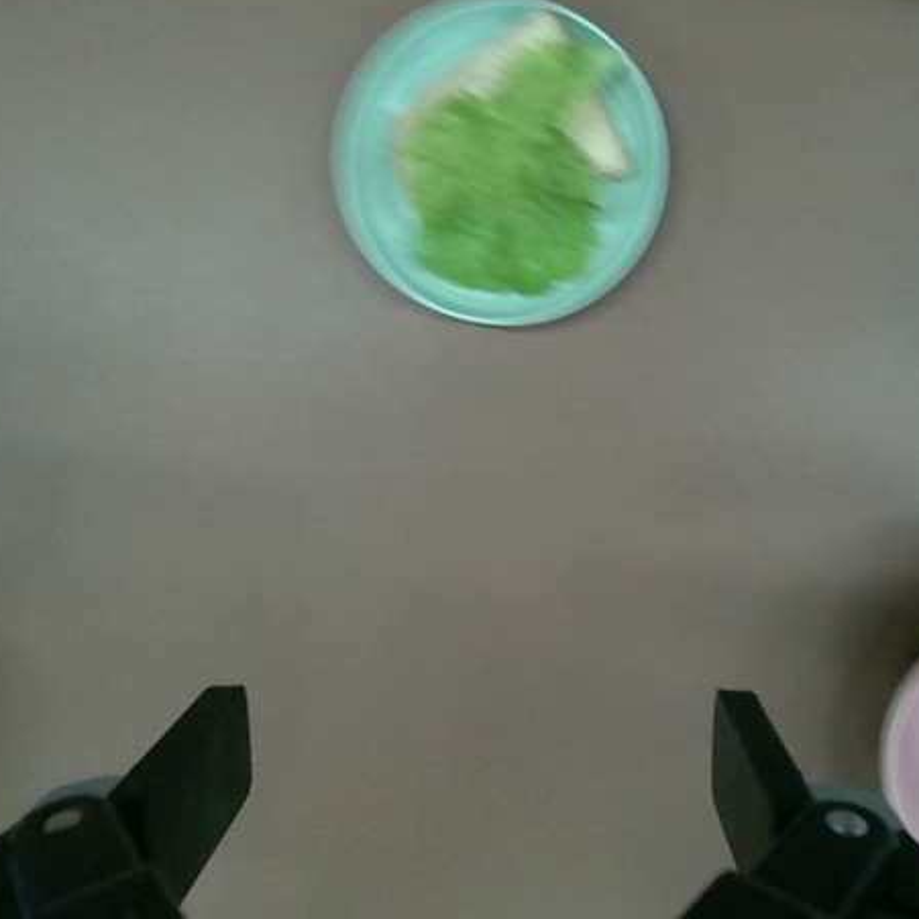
[request] From the wrist camera's point of view, how high or low is the blue plate at (426, 43) relative to the gripper's aim? Tell me briefly.
[reply] Looks like 0.277m up.
[request] What is the projected distance from the fingertips to the blue plate at (426, 43) along the approach direction? Tell me briefly.
[reply] 0.347m forward.
[request] How should I move, left or right, to get my gripper in line with the blue plate at (426, 43)? Tell me briefly.
[reply] My answer: left.
